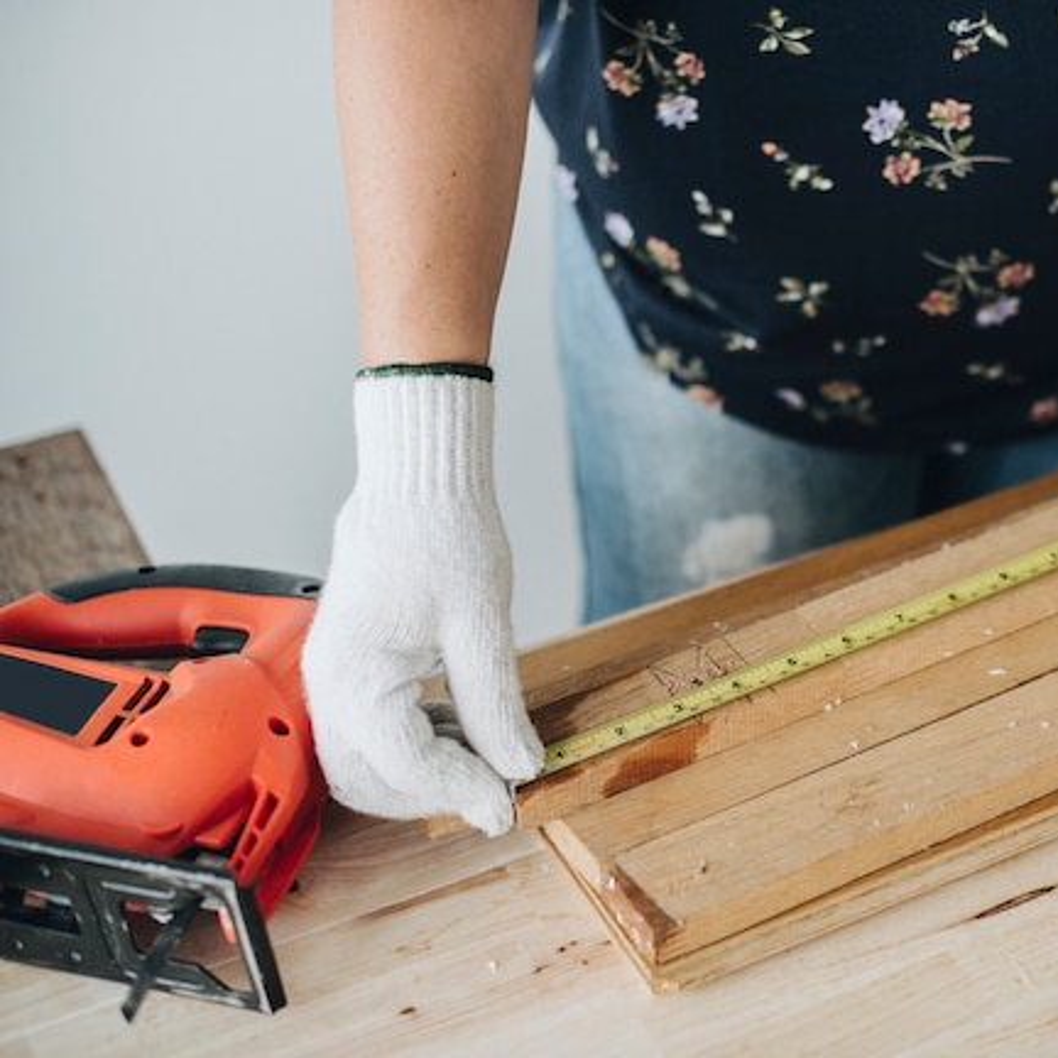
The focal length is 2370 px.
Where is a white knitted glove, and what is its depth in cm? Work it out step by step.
Position in the image: (422, 613)
Opposite edges: (417, 373), (422, 814)
Size in the image = sqrt((422 - 417)^2 + (814 - 373)^2) = 441 px
Actual size: about 18.3 cm
Depth = focal length * actual size / size in the image = 2370 * 18.3 / 441 = 98.3 cm
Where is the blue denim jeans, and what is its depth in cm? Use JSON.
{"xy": [748, 476], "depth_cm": 130.2}
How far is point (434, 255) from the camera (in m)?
0.976
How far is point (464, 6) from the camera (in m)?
0.969
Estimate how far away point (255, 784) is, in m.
0.960
